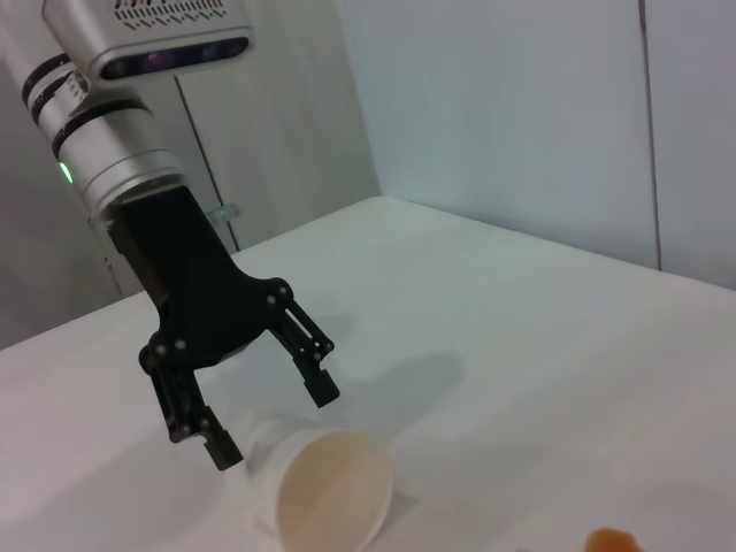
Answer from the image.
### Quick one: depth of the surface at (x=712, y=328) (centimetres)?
approx. 49.4 cm

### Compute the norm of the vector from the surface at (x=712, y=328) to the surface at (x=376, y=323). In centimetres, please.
approx. 25.9 cm

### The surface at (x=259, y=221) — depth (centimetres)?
approx. 214.0 cm

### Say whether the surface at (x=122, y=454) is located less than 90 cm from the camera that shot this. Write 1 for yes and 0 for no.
1

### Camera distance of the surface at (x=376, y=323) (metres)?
approx. 0.602 m

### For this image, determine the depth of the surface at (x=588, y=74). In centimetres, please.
approx. 57.6 cm

